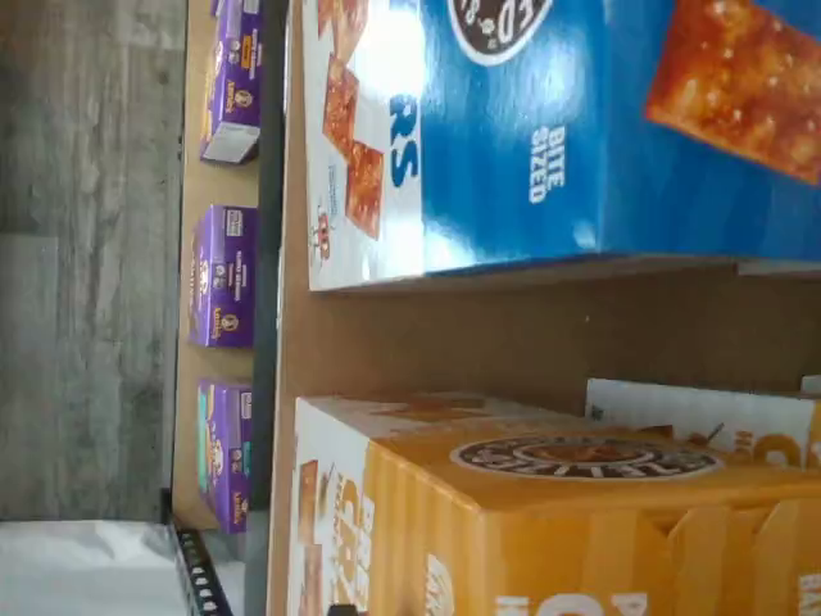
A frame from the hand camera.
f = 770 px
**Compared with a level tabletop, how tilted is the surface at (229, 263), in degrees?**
0

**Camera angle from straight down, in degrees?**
20

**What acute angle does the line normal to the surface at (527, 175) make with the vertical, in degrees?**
89

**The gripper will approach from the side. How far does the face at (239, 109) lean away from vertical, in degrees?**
86

